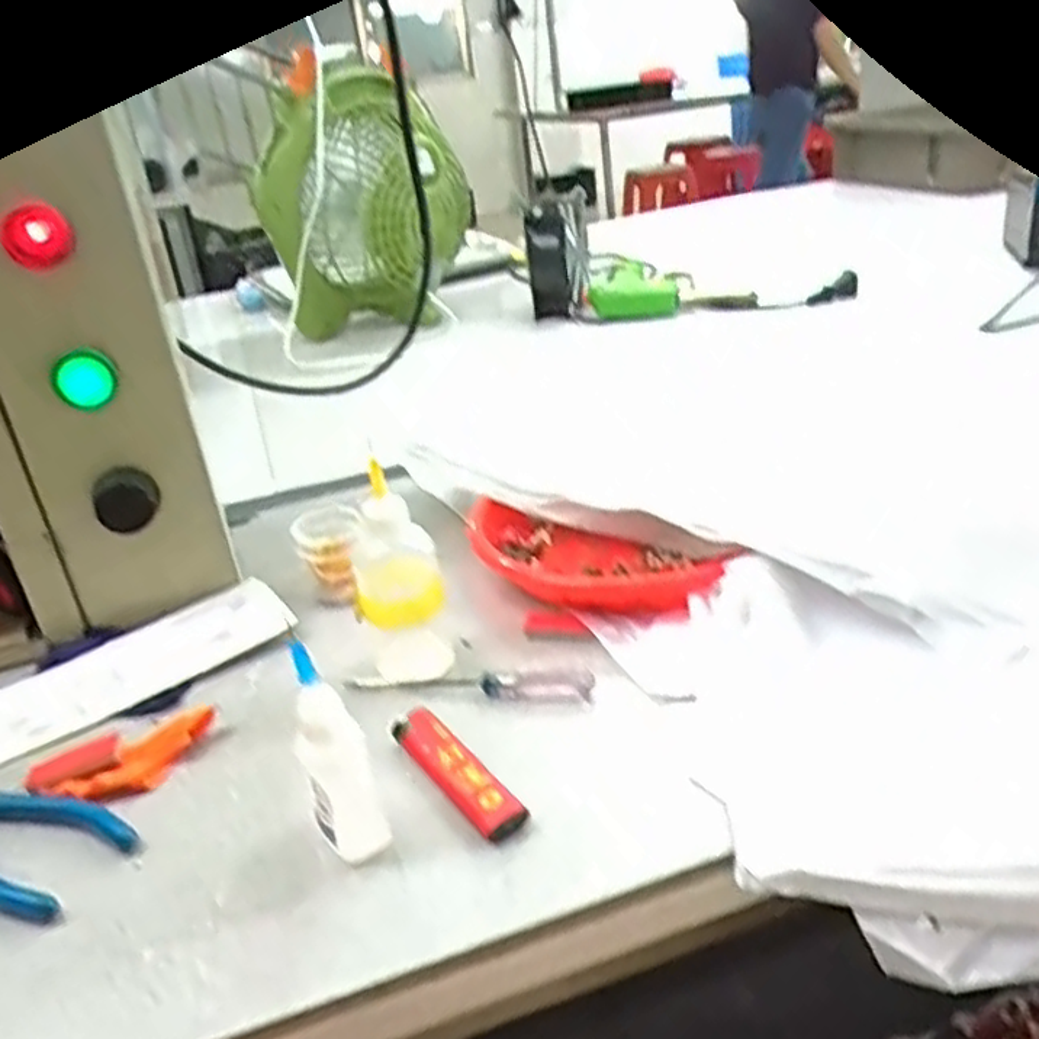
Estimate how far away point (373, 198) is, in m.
0.890
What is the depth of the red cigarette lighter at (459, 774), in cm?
36.4
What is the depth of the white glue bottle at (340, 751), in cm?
32.6
